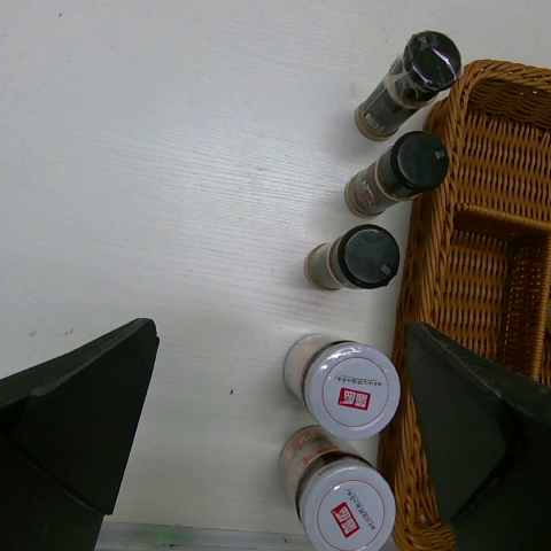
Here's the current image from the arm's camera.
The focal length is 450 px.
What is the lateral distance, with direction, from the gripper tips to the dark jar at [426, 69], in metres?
0.090 metres right
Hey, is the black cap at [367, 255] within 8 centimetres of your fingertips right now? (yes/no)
No
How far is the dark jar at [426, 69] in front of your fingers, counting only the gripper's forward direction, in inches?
~8.2 inches
